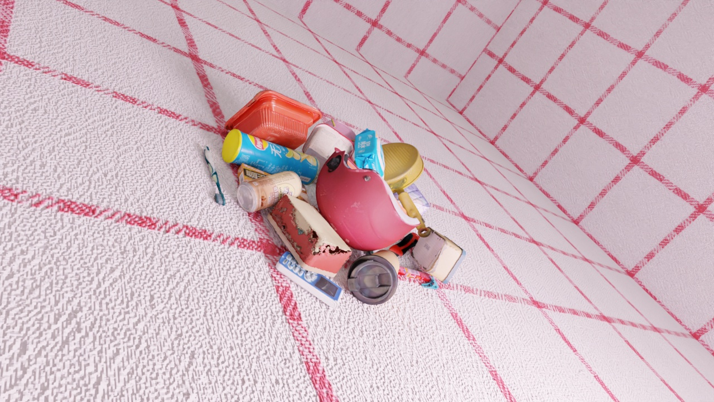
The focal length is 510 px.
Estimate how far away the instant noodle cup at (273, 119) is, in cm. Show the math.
Edge pixels: (229, 118), (305, 141)
Physical span across the view ≈ 17.8 cm
Span in the image = sqrt((305 - 229)^2 + (141 - 118)^2) = 79 px
Distance = focal length * physical span / span in the image = 510 * 17.8 / 79 = 114.9 cm
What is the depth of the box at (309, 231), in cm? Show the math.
Edge pixels: (277, 202), (338, 271)
Physical span across the view ≈ 16.6 cm
Span in the image = sqrt((338 - 277)^2 + (271 - 202)^2) = 92 px
Distance = focal length * physical span / span in the image = 510 * 16.6 / 92 = 92.0 cm
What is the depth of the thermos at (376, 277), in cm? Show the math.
Edge pixels: (375, 252), (374, 304)
Physical span across the view ≈ 9.8 cm
Span in the image = sqrt((375 - 374)^2 + (304 - 252)^2) = 52 px
Distance = focal length * physical span / span in the image = 510 * 9.8 / 52 = 96.1 cm
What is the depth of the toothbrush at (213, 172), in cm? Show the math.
Edge pixels: (204, 146), (221, 205)
Physical span across the view ≈ 11.7 cm
Span in the image = sqrt((221 - 204)^2 + (205 - 146)^2) = 61 px
Distance = focal length * physical span / span in the image = 510 * 11.7 / 61 = 97.8 cm
